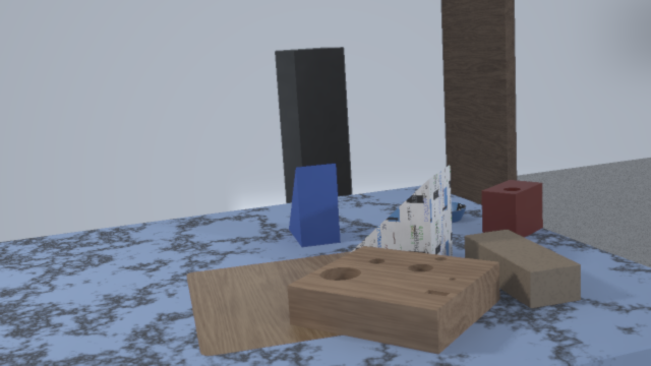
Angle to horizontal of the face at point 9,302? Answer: about 0°
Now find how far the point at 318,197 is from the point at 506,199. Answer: about 0.245m
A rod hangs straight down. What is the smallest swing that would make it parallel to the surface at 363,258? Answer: about 90°
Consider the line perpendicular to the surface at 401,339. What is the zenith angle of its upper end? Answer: about 90°
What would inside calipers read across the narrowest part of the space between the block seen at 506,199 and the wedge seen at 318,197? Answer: about 0.191m
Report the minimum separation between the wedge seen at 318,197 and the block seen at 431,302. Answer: about 0.164m
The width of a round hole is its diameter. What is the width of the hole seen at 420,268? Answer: about 0.026m
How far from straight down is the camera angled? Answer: about 79°
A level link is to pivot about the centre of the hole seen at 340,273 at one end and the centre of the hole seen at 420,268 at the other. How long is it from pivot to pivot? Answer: about 0.081m
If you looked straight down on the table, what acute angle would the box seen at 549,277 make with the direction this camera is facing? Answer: about 14°
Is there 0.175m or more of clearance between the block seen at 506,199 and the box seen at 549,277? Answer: no
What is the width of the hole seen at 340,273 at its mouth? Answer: about 0.042m
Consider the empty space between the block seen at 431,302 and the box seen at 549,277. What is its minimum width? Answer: about 0.016m
